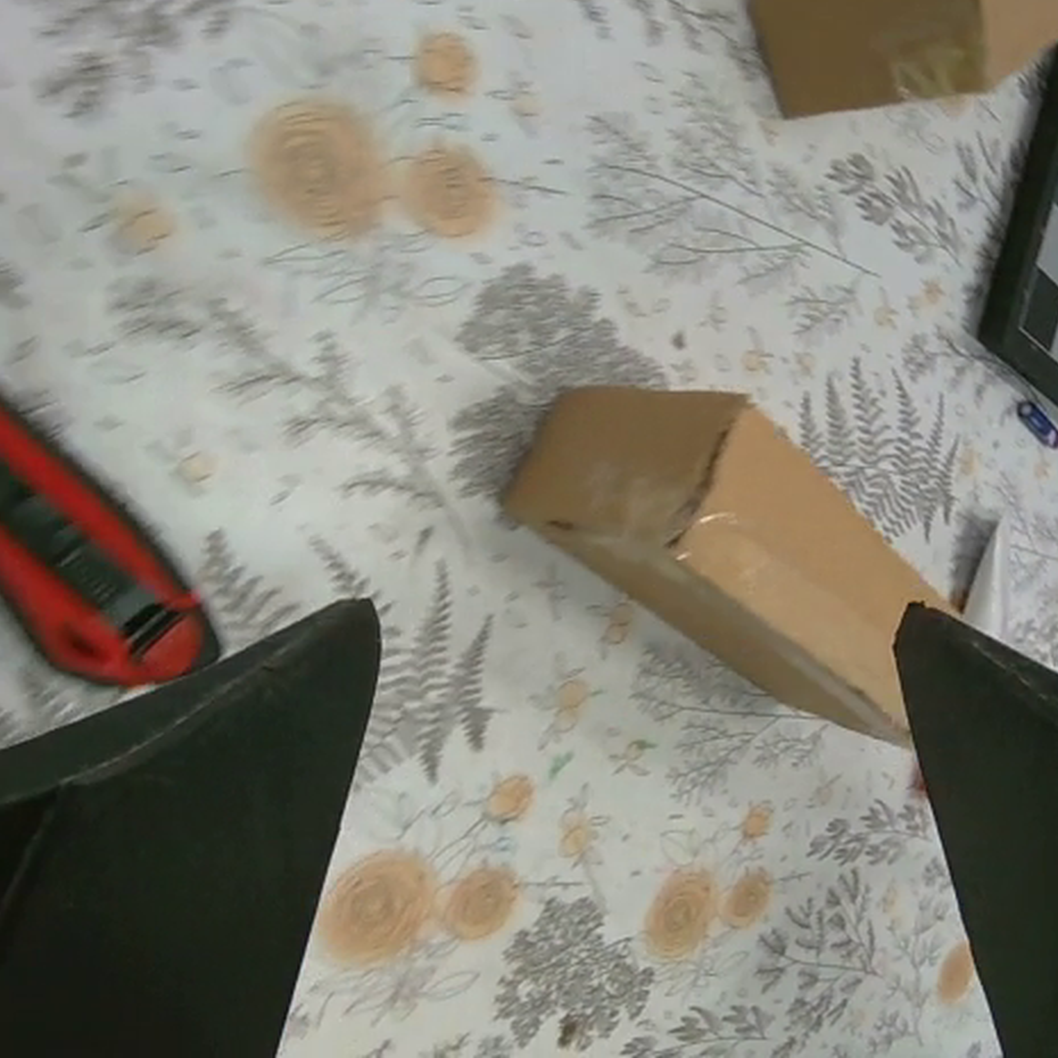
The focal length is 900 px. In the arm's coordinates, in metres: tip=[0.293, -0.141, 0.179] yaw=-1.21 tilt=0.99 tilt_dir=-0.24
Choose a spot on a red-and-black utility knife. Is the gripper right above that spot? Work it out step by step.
Red-and-black utility knife: pixel (89, 585)
Spot straight below the gripper: (300, 533)
Gap right in the image ≈ -0.058 m
Gap up in the image ≈ -0.007 m
Image right, in the arm's axes = (cos(yaw), sin(yaw)) = (cos(-1.21), sin(-1.21)) = (0.353, -0.936)
Image up, in the arm's axes = (-sin(yaw), cos(yaw)) = (0.936, 0.353)
Move = gap right × image right + gap up × image up = -0.058 × (0.353, -0.936) + (-0.007) × (0.936, 0.353) = (-0.027, 0.052) m
Goal = tip + move = (0.293, -0.141) + (-0.027, 0.052) = (0.266, -0.089) m
Distance to move = √((-0.027)² + 0.052²) = 0.059 m
Lined up (within 0.02 m)? 0.059 ≥ 0.02, so no
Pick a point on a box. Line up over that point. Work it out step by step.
Box: pixel (672, 490)
Spot straight below the gripper: (300, 533)
Gap right in the image ≈ 0.072 m
Gap up in the image ≈ 0.015 m
Image right, in the arm's axes = (cos(yaw), sin(yaw)) = (cos(-1.21), sin(-1.21)) = (0.353, -0.936)
Image up, in the arm's axes = (-sin(yaw), cos(yaw)) = (0.936, 0.353)
Move = gap right × image right + gap up × image up = 0.072 × (0.353, -0.936) + 0.015 × (0.936, 0.353) = (0.039, -0.062) m
Goal = tip + move = (0.293, -0.141) + (0.039, -0.062) = (0.332, -0.203) m
Distance to move = √(0.039² + (-0.062)²) = 0.073 m
Lined up to begin with (within 0.02 m)? 0.073 ≥ 0.02, so no
